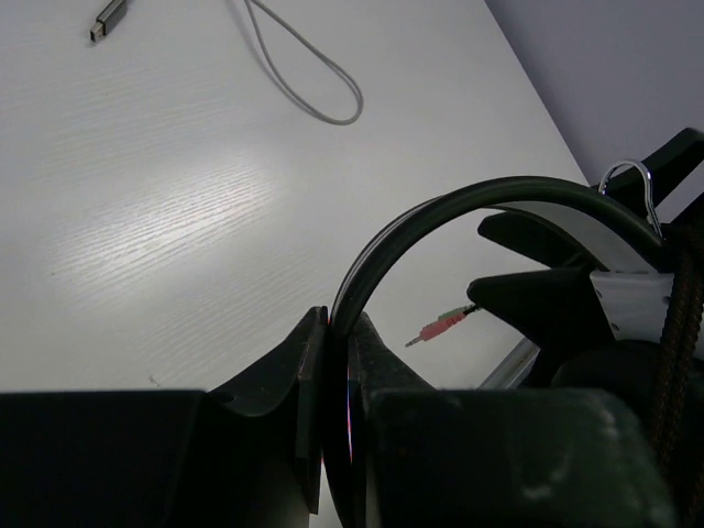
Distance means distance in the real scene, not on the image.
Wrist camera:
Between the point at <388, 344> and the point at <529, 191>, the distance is 0.31 metres.
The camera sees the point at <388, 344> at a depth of 0.42 metres.
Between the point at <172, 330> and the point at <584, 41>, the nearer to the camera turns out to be the point at <172, 330>.
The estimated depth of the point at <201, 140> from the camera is 0.38 metres.
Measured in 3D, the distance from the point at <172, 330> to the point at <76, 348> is 0.06 metres.
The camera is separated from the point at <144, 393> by 0.03 metres.
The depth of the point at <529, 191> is 0.13 metres.
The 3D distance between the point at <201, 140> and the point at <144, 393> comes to 0.38 metres.
